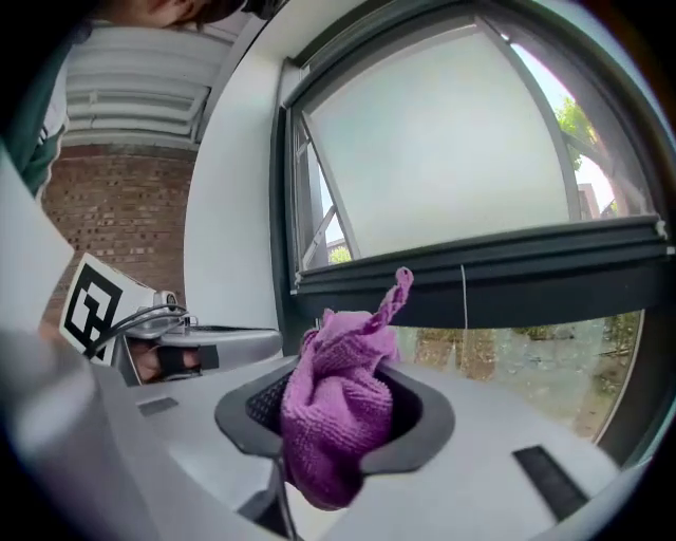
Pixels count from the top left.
Q1. Tell me if the spot at pixel (390, 208) is nearer to the camera than 36 cm. Yes or no?
A1. No

Q2. How far is the spot at pixel (373, 240) located from the spot at pixel (304, 180)? I need it in centimeters. Number only.
A2. 33.2

Q3. Quick one: depth of the spot at pixel (237, 230)? I need it in centimeters. Number only.
A3. 40.1

Q4. depth from camera for the spot at pixel (417, 208)
I need it in centimeters. Number only.
A4. 41.2

Q5. In this picture, how far from the camera is the spot at pixel (393, 389)? I need it in centimeters. Number only.
A5. 6.7

